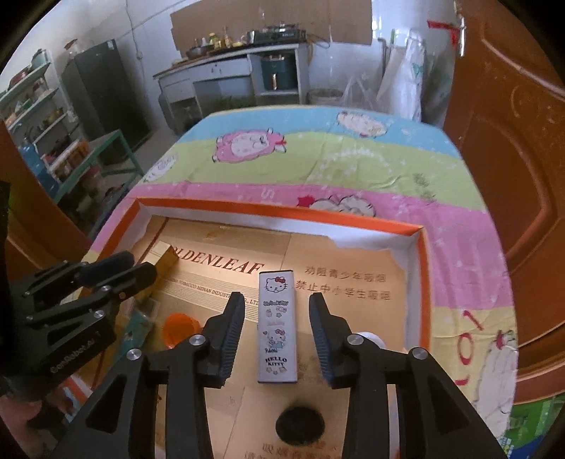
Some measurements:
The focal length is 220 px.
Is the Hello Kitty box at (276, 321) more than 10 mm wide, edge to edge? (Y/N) Y
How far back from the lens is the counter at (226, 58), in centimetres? The depth is 106.9 cm.
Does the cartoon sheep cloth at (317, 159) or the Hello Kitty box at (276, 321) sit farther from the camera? The cartoon sheep cloth, by depth.
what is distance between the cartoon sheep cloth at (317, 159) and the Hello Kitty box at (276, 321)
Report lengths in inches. It's about 8.3 in.
